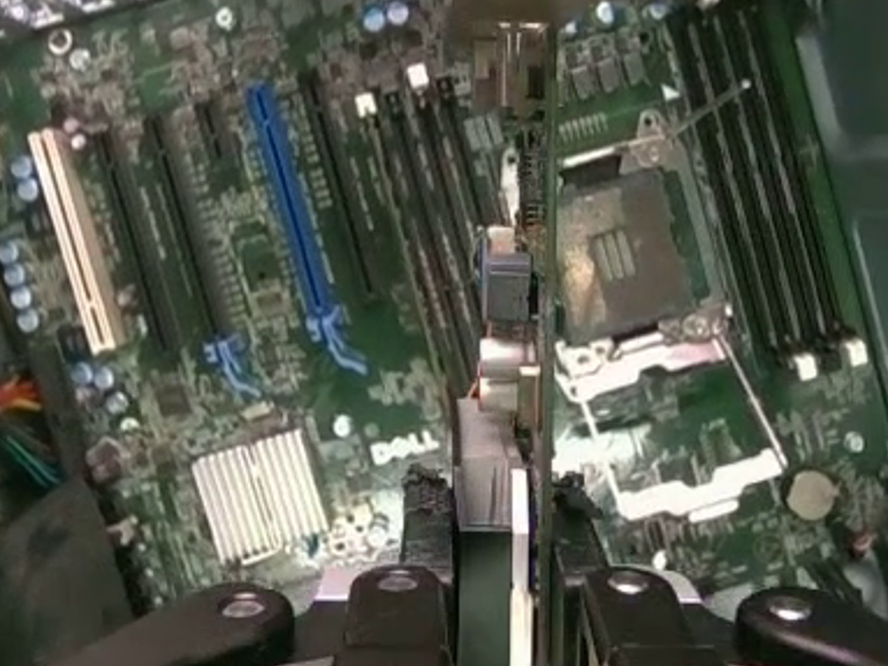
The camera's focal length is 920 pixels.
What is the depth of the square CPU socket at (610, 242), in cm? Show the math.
True size ~ 6.0 cm
Endpoints: (597, 184), (632, 333)
Size in the image = sqrt((632 - 597)**2 + (333 - 184)**2) = 153 px
Depth = focal length * true size / size in the image = 920 * 6.0 / 153 = 36.1 cm
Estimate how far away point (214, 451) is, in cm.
35.6
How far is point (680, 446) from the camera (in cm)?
36.3
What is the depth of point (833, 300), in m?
0.358
